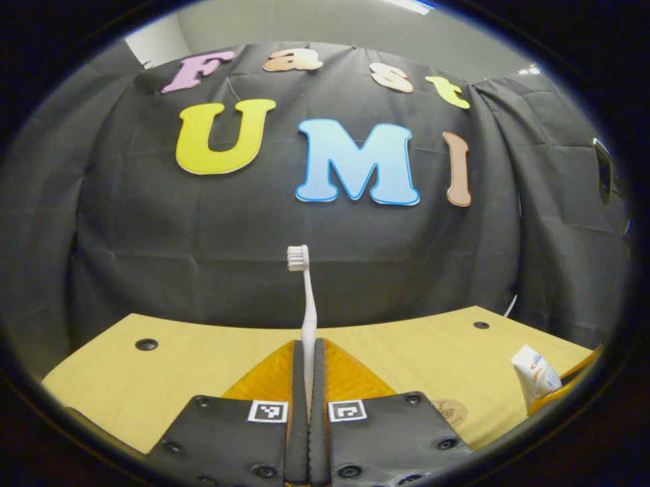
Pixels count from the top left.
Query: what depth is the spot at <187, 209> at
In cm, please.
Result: 50.8 centimetres, roughly.
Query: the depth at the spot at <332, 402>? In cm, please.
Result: It's 6.4 centimetres away.
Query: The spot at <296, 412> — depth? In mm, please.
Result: The depth is 57 millimetres.
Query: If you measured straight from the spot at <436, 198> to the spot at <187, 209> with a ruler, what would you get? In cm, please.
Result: 77.2 centimetres
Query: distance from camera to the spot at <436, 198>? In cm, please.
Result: Roughly 64.9 centimetres from the viewpoint.
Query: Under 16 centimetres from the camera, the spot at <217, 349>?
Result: No
